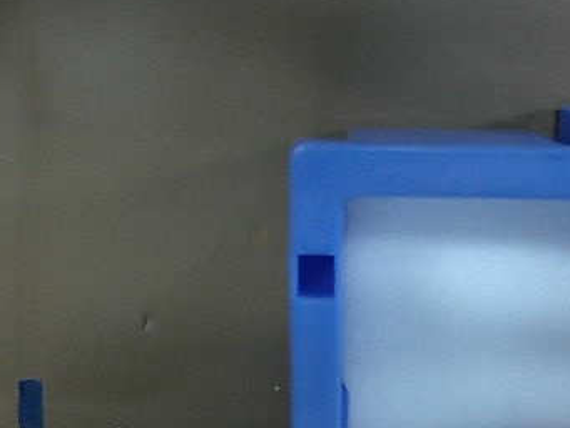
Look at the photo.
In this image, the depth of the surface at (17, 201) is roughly 31.4 centimetres.
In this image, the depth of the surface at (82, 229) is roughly 31.5 centimetres.
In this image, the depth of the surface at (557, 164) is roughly 16.3 centimetres.
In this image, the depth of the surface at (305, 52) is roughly 29.4 centimetres.
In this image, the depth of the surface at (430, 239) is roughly 29.1 centimetres.
